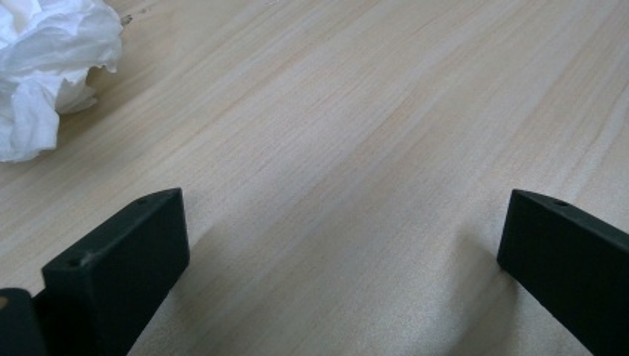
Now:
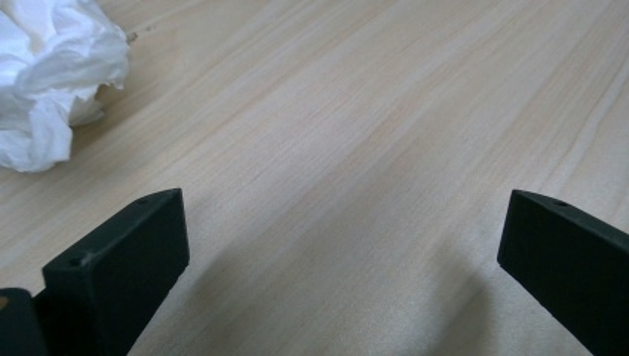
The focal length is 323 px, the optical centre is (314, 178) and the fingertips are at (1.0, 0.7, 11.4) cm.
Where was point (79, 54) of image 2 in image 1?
[66, 31]
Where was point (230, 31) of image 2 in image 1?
[231, 13]
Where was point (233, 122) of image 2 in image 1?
[236, 108]
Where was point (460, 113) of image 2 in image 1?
[478, 99]
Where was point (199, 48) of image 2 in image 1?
[198, 30]
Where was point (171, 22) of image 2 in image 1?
[168, 4]
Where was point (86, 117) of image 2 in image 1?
[78, 104]
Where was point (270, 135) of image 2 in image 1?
[276, 123]
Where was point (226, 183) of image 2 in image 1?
[229, 174]
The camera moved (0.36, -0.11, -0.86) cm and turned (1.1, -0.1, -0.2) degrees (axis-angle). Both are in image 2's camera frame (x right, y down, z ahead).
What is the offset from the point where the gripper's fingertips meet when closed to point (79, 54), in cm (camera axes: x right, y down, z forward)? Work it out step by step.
Match in image 1: (66, 31)
Lens distortion: small
With the camera's turn undone = (66, 31) rotated by (-1.1, 0.1, 0.2) degrees = (69, 38)
Parallax in y = 38 - 54 = -16 px
Pixels from centre = 38 - 178 = -140 px
Depth = (focal length × move down - pixels from centre × move ahead) / parallax = (323 × (-0.11) - (-140) × (-0.86)) / (-16) = (-35.53 - 120.4) / (-16) = -155.93 / (-16) = 9.7 cm
Right of the camera = (x - centre x) × depth / focal length = (79 - 314) × 9.7 / 323 = -7.1 cm
Down from the camera = (y - centre y) × depth / focal length = (54 - 178) × 9.7 / 323 = -3.7 cm
Offset = (right, down, depth) - fingertips = (-7.1, -3.7, 9.7) - (1.0, 0.7, 11.4) = (-8.1, -4.4, -1.7) cm
Between the fingers? no
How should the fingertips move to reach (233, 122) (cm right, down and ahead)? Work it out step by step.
Match in image 1: (236, 108)
Lens distortion: small
With the camera's turn undone = (236, 108) rotated by (-1.1, 0.1, 0.2) degrees = (237, 114)
Parallax in y = 114 - 122 = -8 px, too small to triangulate
Depth by eye ≈ 13.5 cm
Right of the camera = (x - centre x) × depth / focal length = (233 - 314) × 13.5 / 323 = -3.4 cm
Down from the camera = (y - centre y) × depth / focal length = (122 - 178) × 13.5 / 323 = -2.3 cm
Offset = (right, down, depth) - fingertips = (-3.4, -2.3, 13.5) - (1.0, 0.7, 11.4) = (-4.4, -3.0, 2.1) cm
Between the fingers? no
